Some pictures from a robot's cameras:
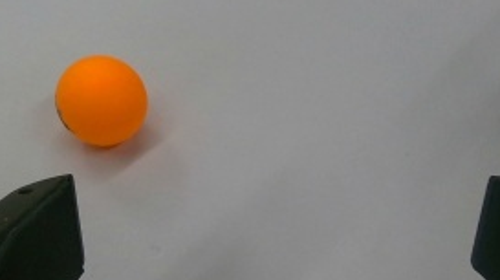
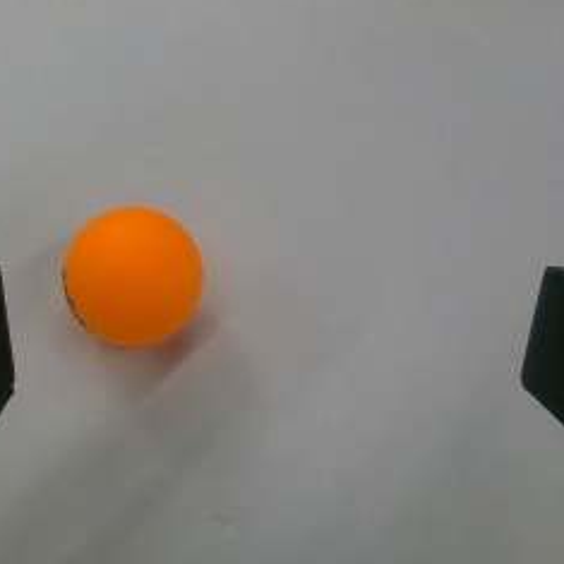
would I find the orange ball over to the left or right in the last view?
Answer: left
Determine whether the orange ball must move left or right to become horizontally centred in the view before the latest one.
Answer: right
